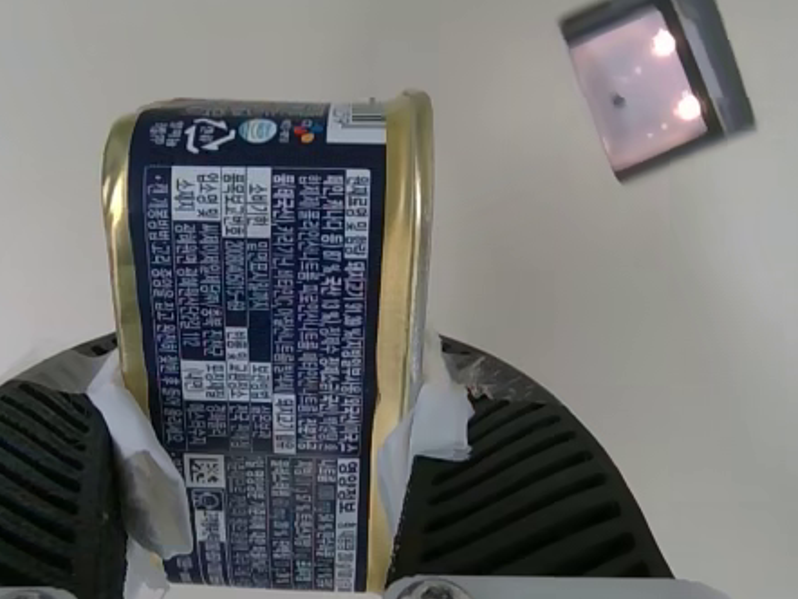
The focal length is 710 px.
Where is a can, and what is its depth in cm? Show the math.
Pixel: (269, 222)
Edges: (120, 341), (421, 341)
Size in pixels = 421 − 120 = 301 px
True size ≈ 4.3 cm
Depth = focal length × true size ÷ size in pixels = 710 × 4.3 ÷ 301 = 10.1 cm
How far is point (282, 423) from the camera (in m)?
0.105
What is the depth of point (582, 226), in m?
0.254
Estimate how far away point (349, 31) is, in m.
0.244
